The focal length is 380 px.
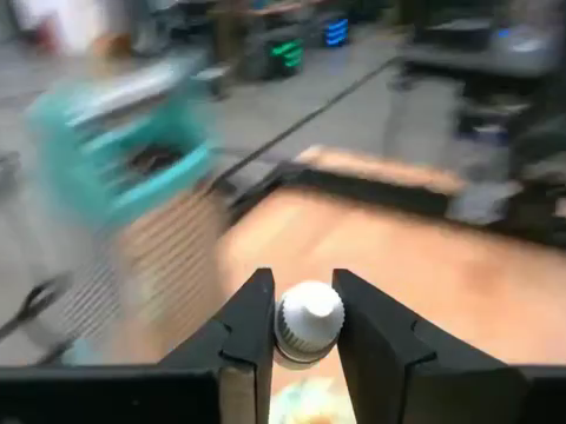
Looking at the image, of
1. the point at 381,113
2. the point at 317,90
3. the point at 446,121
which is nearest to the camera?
the point at 446,121

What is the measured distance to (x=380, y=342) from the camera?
2.86 inches

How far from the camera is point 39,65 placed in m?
5.079

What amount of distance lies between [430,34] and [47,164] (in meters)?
0.975

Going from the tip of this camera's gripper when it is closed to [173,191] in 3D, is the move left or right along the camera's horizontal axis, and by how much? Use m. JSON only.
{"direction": "left", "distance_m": 0.076}

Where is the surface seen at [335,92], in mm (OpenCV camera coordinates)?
(564, -1300, 4189)

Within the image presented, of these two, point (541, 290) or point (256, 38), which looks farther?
point (256, 38)

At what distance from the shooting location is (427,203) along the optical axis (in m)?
0.568

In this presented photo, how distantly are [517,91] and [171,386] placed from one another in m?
0.927

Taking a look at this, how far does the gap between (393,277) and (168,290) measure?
283 mm

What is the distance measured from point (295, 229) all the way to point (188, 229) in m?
0.283

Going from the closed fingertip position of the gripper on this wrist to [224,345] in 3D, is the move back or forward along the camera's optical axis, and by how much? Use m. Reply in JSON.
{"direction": "back", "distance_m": 0.046}

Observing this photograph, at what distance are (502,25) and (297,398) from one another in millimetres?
983

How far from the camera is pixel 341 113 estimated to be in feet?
11.596

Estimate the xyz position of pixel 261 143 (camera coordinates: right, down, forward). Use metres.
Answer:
(-0.178, -0.549, 3.048)

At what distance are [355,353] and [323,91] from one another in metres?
4.400

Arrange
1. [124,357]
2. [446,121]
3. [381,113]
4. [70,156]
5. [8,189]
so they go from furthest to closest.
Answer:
[381,113] > [446,121] > [8,189] > [124,357] > [70,156]

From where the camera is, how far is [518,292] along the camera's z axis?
43.3 cm

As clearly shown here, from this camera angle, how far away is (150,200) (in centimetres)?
22.9

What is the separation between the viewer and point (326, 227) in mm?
548

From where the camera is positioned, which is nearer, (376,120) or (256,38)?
(376,120)

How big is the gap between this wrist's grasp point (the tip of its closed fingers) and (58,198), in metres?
0.181

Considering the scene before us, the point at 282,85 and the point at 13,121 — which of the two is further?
the point at 282,85

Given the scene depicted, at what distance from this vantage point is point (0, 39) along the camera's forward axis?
16.228ft

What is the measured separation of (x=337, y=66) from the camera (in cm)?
520.1

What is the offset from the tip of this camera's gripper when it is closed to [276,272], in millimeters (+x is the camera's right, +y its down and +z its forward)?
(-14, 54, 357)

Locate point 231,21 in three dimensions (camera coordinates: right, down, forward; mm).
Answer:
(-588, -2166, 4326)
